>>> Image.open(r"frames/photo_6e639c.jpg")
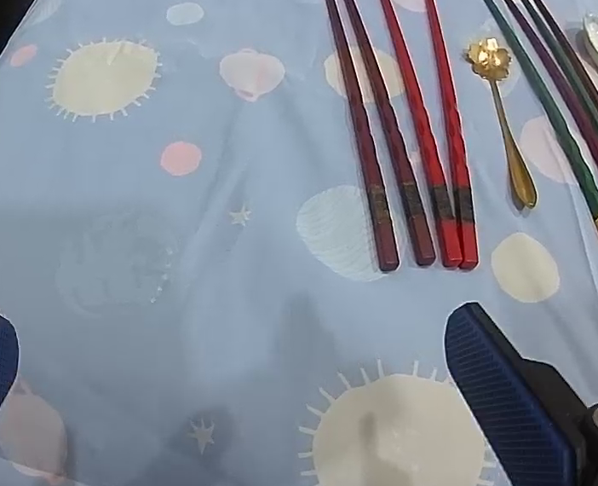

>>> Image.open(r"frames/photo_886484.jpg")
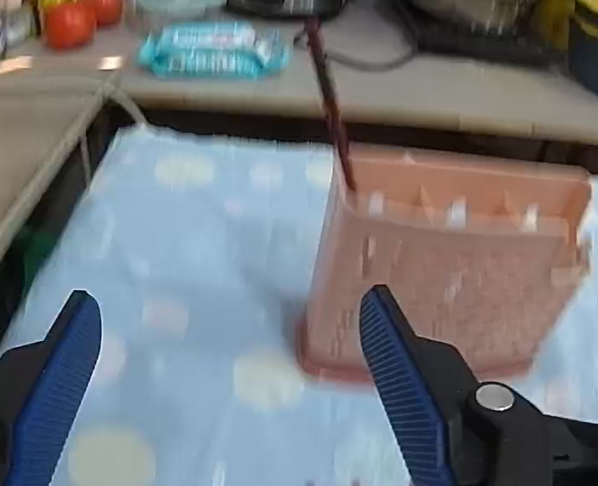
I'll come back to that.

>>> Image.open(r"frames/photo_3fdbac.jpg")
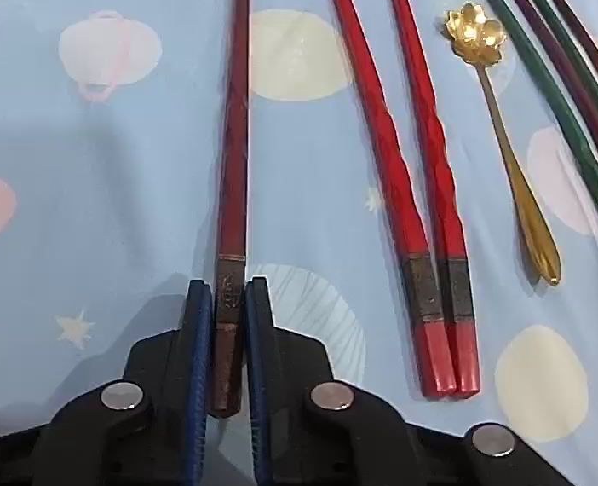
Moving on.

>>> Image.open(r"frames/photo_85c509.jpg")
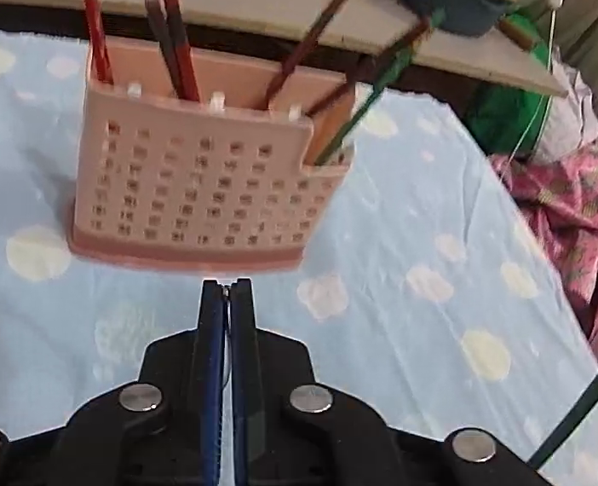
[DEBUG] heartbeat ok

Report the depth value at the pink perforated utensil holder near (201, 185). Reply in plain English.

330 mm or so.

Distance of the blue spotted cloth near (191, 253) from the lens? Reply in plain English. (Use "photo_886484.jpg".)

430 mm or so.

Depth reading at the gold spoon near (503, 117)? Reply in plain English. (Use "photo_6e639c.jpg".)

270 mm, roughly.

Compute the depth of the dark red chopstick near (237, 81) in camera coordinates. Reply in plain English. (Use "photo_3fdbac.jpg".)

It's 163 mm away.

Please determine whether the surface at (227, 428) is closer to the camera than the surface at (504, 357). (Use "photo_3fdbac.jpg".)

Yes

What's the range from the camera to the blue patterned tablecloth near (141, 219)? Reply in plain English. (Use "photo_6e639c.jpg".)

225 mm.

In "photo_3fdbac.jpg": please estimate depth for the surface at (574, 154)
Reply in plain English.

Depth: 183 mm.

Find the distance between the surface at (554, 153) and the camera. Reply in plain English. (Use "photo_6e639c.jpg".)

It's about 258 mm away.

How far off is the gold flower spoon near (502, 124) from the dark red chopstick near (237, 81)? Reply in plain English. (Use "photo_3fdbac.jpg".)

Approximately 99 mm.

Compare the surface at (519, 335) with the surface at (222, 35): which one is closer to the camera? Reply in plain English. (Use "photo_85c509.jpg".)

The closer one is the surface at (519, 335).

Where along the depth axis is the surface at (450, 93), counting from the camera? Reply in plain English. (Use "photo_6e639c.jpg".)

The camera is 272 mm from the surface at (450, 93).

